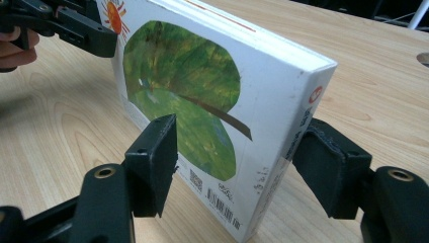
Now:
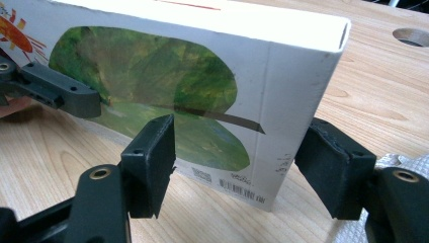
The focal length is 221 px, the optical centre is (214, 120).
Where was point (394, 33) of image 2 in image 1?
[418, 57]
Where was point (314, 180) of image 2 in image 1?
on the gripper
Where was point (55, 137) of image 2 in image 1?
[87, 145]
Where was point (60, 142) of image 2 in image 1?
[92, 150]
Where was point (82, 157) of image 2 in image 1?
hidden
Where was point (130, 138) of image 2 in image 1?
hidden
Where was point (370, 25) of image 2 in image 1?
[393, 48]
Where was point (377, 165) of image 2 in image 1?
hidden
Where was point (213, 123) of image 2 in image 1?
moved
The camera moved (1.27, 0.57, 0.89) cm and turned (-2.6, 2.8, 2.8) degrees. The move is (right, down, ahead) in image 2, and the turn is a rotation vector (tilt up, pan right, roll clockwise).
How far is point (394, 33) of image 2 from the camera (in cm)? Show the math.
In image 1: (418, 57)
Lens distortion: small
Without the rotation = (418, 57) rotated by (2.6, -2.8, -2.8) degrees = (398, 40)
Parallax in y = 40 - 33 = 7 px, too small to triangulate
Estimated depth: about 29.5 cm
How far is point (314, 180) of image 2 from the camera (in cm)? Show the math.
In image 1: it moves with the camera, so can't triangulate
Estimated depth: about 8.4 cm
